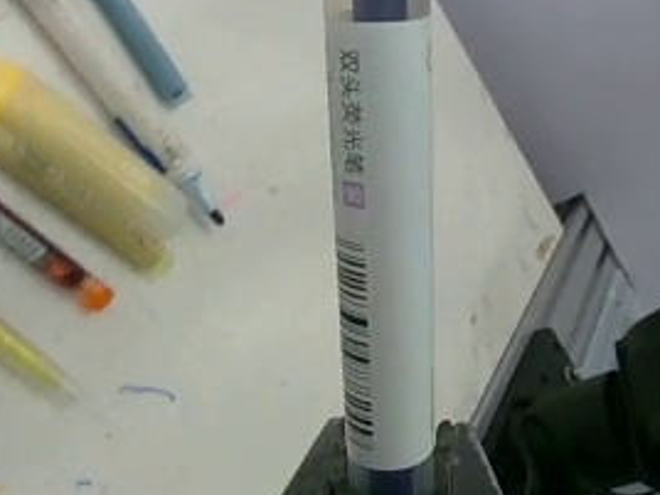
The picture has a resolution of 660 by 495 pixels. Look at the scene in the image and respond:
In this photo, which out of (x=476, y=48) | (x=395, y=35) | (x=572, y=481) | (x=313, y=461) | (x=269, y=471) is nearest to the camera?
(x=395, y=35)

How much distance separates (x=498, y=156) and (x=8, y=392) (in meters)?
0.450

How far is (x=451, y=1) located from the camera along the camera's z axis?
752 mm

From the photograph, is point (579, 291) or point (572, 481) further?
point (579, 291)

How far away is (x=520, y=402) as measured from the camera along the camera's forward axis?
0.540m

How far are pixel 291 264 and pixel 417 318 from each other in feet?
1.136

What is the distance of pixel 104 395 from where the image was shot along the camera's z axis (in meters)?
0.337

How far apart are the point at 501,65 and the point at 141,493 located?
522 millimetres

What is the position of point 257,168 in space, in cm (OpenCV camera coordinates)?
(-3.2, -3.6, 45.2)

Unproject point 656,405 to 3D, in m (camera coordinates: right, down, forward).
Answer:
(0.158, 0.077, 0.449)

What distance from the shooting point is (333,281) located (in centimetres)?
46.5

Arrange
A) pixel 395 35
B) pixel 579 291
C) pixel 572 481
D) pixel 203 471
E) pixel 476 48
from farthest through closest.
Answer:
pixel 476 48 > pixel 579 291 > pixel 572 481 > pixel 203 471 > pixel 395 35

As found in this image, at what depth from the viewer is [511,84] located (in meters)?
0.762

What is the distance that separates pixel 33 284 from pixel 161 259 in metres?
0.056

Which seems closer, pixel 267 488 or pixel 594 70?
pixel 267 488

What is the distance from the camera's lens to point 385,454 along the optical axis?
0.105 meters

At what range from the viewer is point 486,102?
705mm

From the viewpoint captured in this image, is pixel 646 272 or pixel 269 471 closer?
pixel 269 471

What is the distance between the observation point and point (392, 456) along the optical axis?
105 mm

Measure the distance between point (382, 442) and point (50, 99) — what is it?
0.278 m

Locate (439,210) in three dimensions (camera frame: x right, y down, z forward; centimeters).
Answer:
(6.7, -2.2, 58.3)

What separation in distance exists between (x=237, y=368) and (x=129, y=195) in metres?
0.081

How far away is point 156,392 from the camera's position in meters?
0.355
